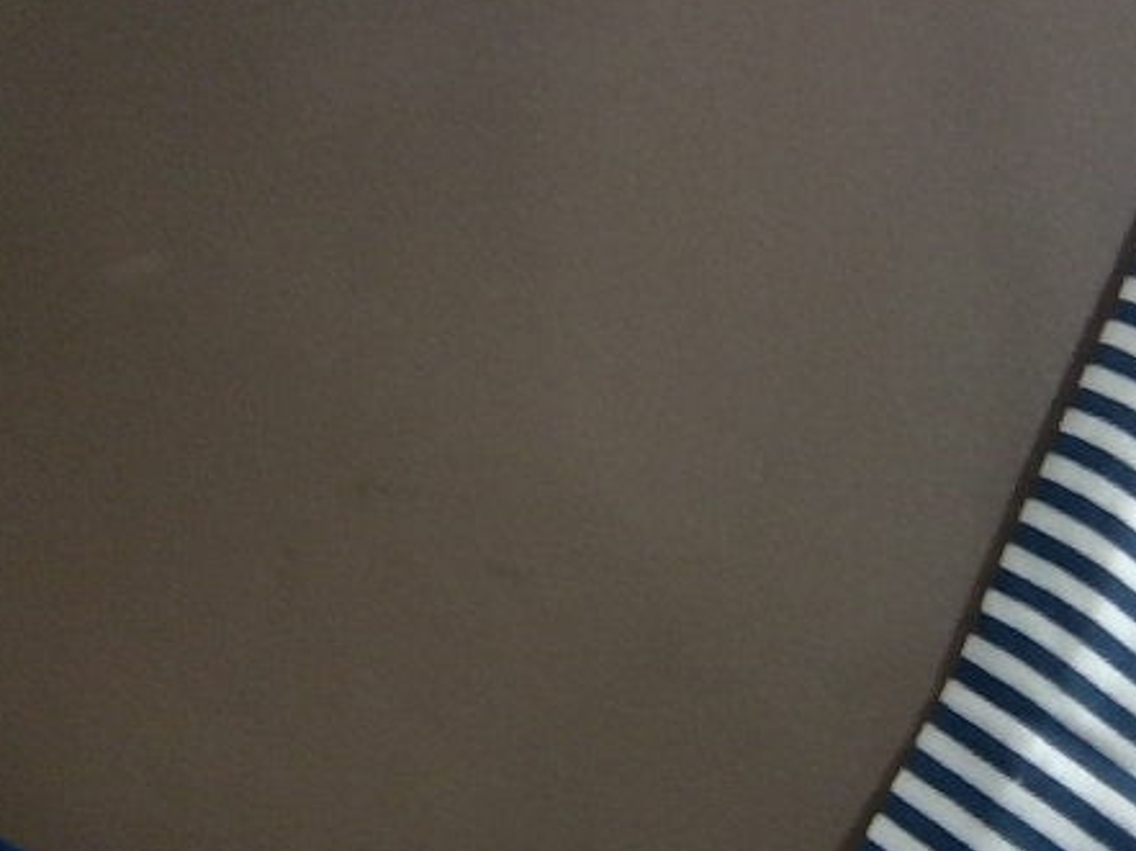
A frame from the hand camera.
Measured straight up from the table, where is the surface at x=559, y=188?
approximately 0.0 inches
